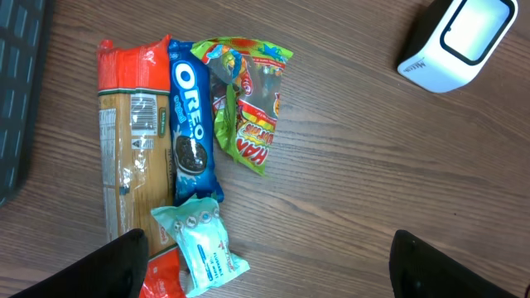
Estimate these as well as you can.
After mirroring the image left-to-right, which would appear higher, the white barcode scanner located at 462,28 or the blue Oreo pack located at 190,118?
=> the white barcode scanner
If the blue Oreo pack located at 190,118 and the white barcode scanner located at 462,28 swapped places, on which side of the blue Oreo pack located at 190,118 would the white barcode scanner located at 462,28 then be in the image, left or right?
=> left
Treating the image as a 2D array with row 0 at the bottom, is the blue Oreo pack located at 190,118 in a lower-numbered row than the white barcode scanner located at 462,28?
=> yes
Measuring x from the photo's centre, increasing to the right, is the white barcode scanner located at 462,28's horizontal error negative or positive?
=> positive
